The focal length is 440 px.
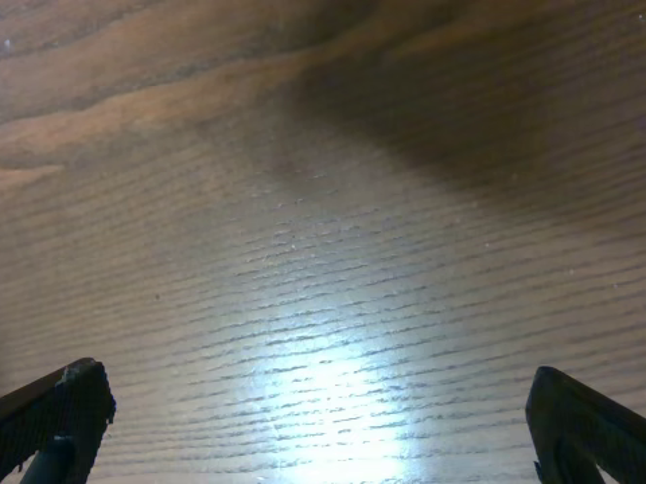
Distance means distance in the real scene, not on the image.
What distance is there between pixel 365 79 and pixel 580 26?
0.070m

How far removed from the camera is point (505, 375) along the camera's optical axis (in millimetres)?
163

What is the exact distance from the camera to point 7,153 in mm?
184

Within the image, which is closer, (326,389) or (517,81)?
(517,81)

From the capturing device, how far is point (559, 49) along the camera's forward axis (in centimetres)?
14.3

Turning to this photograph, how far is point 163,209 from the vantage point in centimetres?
17.6

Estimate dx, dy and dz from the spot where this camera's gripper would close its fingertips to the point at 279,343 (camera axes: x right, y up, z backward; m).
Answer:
(-0.015, -0.007, -0.082)

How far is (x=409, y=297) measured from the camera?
0.165 meters

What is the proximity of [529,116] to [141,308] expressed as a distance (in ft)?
0.549

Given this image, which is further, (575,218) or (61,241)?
(61,241)

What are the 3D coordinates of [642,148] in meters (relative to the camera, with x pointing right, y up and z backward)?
(0.104, 0.030, -0.143)

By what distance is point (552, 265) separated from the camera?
0.506 feet

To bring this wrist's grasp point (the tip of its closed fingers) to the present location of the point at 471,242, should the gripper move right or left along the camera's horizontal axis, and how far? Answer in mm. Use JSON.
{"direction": "right", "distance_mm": 56}

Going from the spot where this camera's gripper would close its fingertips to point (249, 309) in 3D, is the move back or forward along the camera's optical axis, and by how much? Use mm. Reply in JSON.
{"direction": "forward", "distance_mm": 82}

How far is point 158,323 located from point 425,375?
112 mm

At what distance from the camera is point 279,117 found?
0.531 ft

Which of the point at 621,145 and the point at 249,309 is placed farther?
the point at 249,309

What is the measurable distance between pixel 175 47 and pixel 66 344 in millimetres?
139

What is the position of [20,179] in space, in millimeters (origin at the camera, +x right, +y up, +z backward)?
(-131, 27, -184)

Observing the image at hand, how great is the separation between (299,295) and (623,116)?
0.416 feet

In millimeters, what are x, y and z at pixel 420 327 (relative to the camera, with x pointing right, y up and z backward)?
(37, -32, -166)

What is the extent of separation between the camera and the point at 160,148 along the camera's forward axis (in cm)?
17.1

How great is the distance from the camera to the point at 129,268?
18.3 cm

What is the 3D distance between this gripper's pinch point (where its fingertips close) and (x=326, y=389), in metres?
0.085

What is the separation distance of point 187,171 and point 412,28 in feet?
0.321
